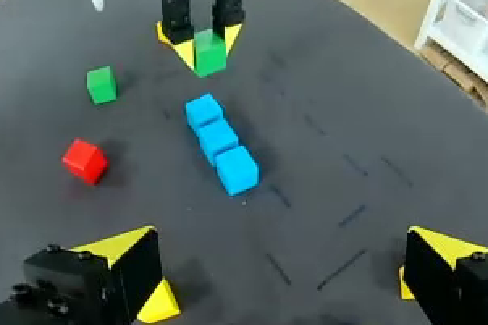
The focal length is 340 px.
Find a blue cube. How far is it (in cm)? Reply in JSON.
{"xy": [236, 165], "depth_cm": 30.2}
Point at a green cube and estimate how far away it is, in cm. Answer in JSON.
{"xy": [210, 50], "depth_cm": 30.5}
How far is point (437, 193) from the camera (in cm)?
33.4
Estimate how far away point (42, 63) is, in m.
0.406
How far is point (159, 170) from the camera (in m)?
0.323
